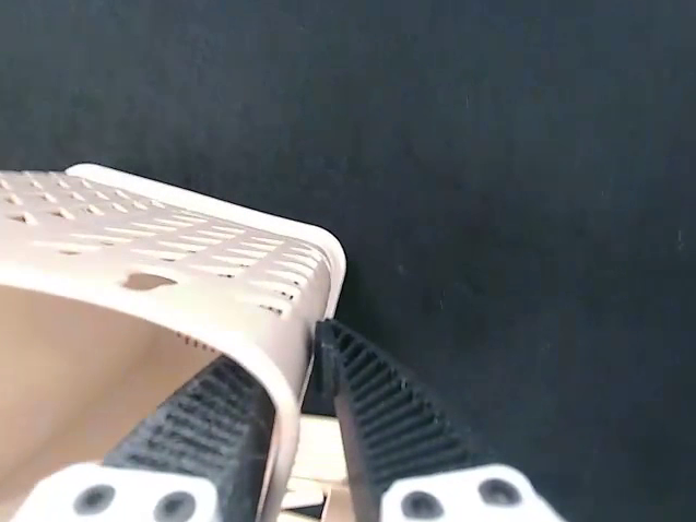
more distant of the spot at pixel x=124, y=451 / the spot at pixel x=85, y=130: the spot at pixel x=85, y=130
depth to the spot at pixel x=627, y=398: 252 millimeters
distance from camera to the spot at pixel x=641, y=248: 252 millimeters
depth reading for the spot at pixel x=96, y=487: 75 millimeters
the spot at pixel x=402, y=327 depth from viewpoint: 253 millimeters
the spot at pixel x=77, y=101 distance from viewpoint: 257 millimeters
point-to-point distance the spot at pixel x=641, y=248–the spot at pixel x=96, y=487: 259 millimeters
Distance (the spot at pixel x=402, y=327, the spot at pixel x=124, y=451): 182 millimeters
